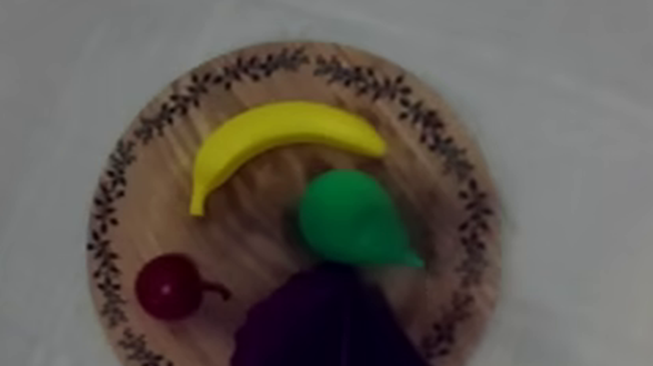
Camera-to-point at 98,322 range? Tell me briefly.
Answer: 43.9 cm, roughly.
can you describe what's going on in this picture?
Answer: some toy-looking fruit sits on a round wooden board with a dark leafy pattern around its rim. there's a banana, a pear-shaped piece and a small round fruit with a stem, and a dark purple object comes in from the bottom. the board is on a plain pale surface and the picture is dim and a bit blurry.
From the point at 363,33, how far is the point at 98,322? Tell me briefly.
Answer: Close to 29.8 cm.
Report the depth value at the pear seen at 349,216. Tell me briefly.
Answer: About 37.9 cm from the camera.
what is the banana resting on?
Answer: the banana is on a round wooden board.
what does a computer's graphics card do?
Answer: it handles drawing the images that get shown on the screen.
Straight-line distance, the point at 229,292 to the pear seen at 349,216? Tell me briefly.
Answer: Looks like 11.0 cm.
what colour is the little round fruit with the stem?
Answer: dark red
